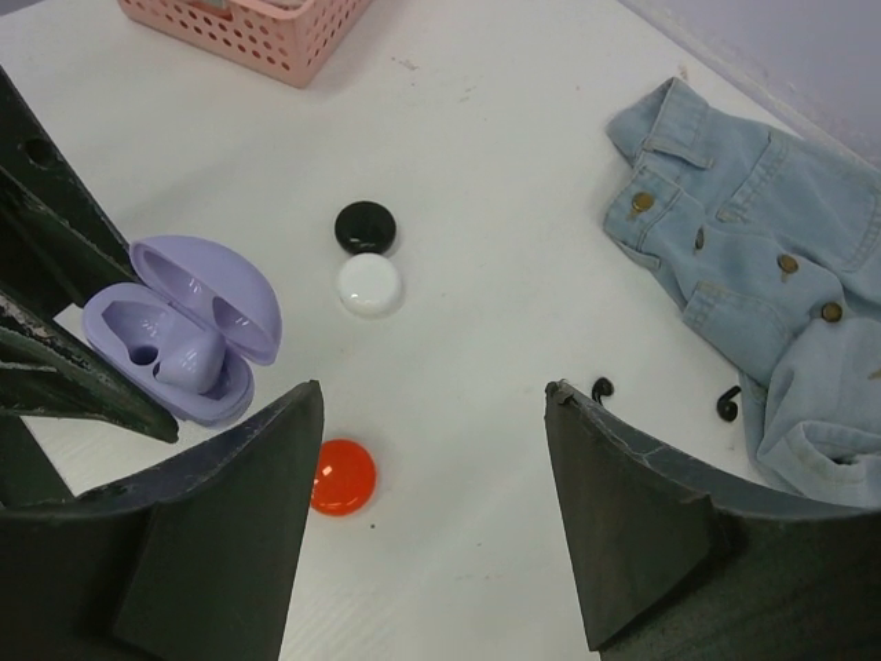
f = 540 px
sideways alignment to the lilac charging case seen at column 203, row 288: Left by 60 mm.
the black earbud seen at column 726, row 409 forward separation from fingertips along the tool axis: 126 mm.
the lilac charging case depth along approach from the jaw tips: 16 mm.
lateral move to align with the black earbud seen at column 726, row 409: Right by 218 mm.
